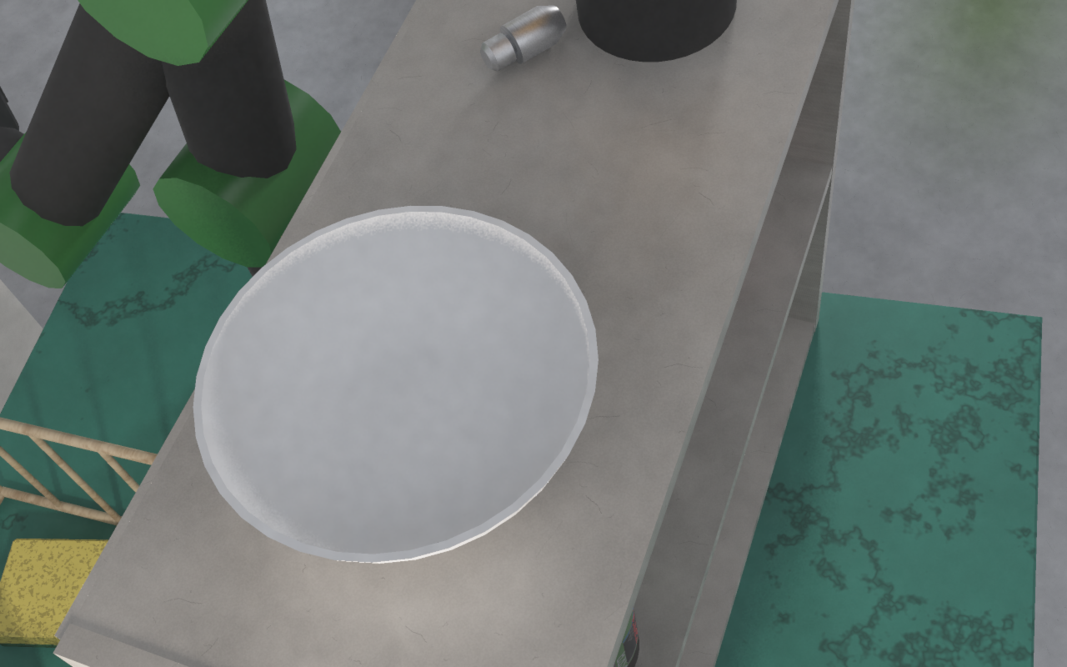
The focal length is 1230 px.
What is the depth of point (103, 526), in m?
0.895
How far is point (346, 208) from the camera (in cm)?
54.7
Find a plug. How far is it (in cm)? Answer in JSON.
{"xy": [523, 37], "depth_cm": 56.5}
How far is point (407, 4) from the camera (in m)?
2.291
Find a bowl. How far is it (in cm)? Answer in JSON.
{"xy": [396, 384], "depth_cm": 48.9}
